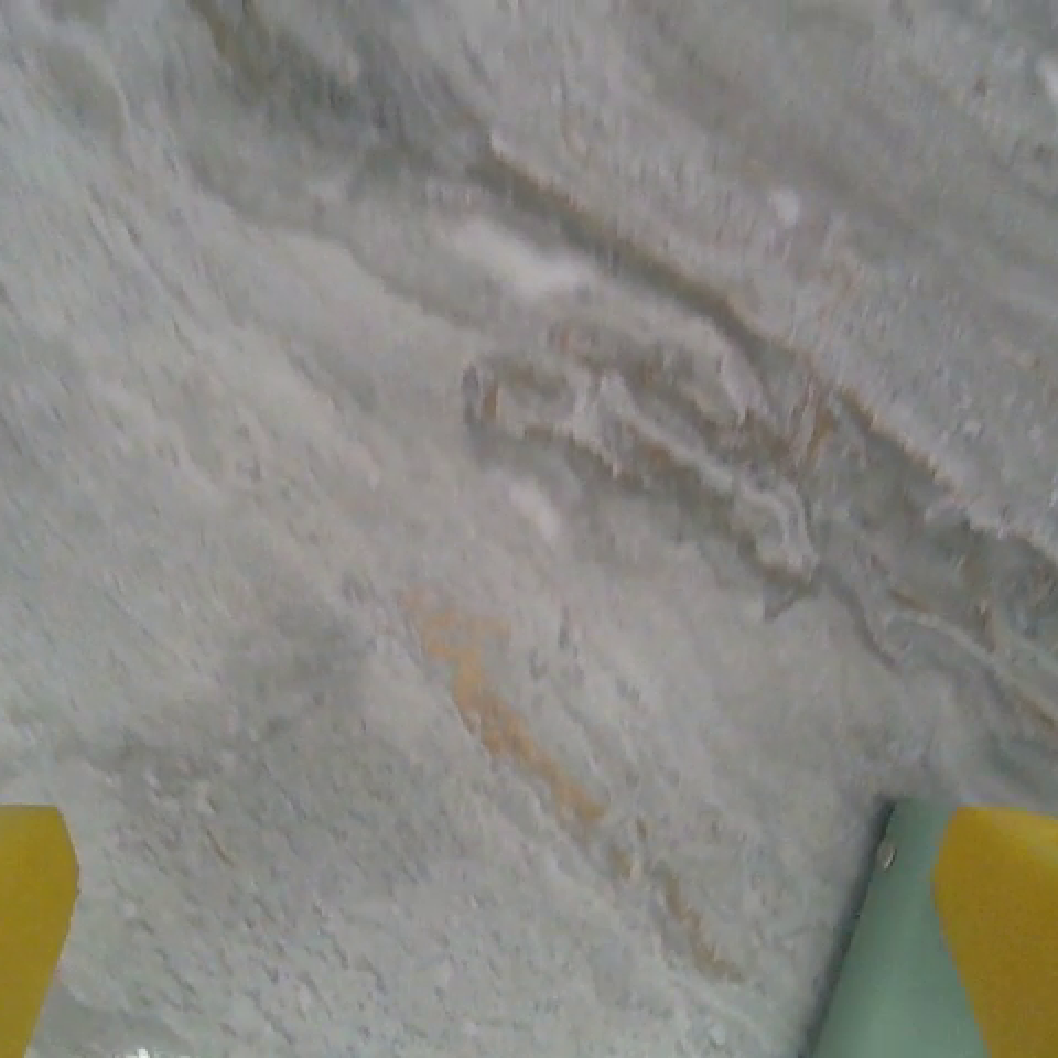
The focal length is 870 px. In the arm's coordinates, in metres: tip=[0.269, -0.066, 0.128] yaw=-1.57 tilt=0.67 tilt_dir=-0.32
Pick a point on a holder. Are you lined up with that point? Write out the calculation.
Holder: at (895, 970)
Going straight down, the gripper lands at: (388, 770)
Error right in the image ≈ 0.131 m
Error up in the image ≈ -0.053 m
Image right, in the arm's axes = (cos(yaw), sin(yaw)) = (cos(-1.57), sin(-1.57)) = (0.001, -1.000)
Image up, in the arm's axes = (-sin(yaw), cos(yaw)) = (1.000, 0.001)
Move = error right * image right + error up * image up = 0.131 * (0.001, -1.000) + (-0.053) * (1.000, 0.001) = (-0.053, -0.131) m
New position = tip + move = (0.269, -0.066) + (-0.053, -0.131) = (0.216, -0.197) m
Length of the move = sqrt((-0.053)^2 + (-0.131)^2) = 0.141 m
Lined up (within 0.02 m)? 0.141 >= 0.02, so no
